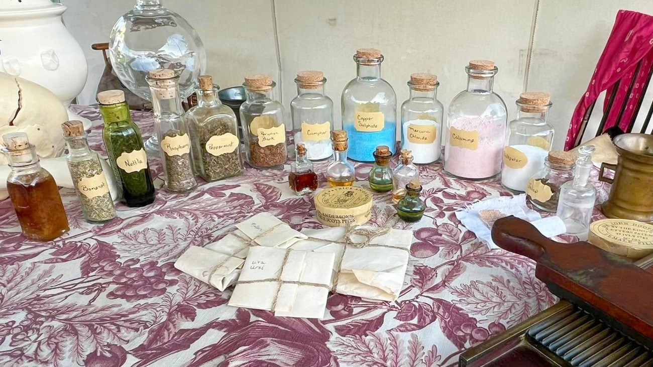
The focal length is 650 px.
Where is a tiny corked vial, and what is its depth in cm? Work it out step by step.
Location: (87, 175)
Endpoints: (69, 121), (103, 221)
Span in the image = √((103 − 69)² + (221 − 121)²) = 106 px
Actual span ≈ 11.9 cm
Distance from the camera = focal length × actual span ÷ span in the image = 650 × 11.9 ÷ 106 = 73.0 cm
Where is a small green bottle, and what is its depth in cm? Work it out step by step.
Location: (381, 170)
Endpoints: (380, 192), (383, 145)
Span in the image = √((383 − 380)² + (192 − 145)²) = 47 px
Actual span ≈ 5.9 cm
Distance from the camera = focal length × actual span ÷ span in the image = 650 × 5.9 ÷ 47 = 81.6 cm
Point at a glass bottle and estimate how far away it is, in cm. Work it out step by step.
Location: (475, 126)
Endpoints: (470, 179), (483, 60)
Span in the image = √((483 − 470)² + (179 − 60)²) = 120 px
Actual span ≈ 15.0 cm
Distance from the camera = focal length × actual span ÷ span in the image = 650 × 15.0 ÷ 120 = 81.2 cm
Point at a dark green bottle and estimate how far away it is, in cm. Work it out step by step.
Location: (126, 150)
Endpoints: (108, 91), (141, 205)
Span in the image = √((141 − 108)² + (205 − 91)²) = 119 px
Actual span ≈ 13.8 cm
Distance from the camera = focal length × actual span ÷ span in the image = 650 × 13.8 ÷ 119 = 75.4 cm
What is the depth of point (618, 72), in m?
0.968
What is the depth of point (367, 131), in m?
0.873
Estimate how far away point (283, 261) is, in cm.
63.2
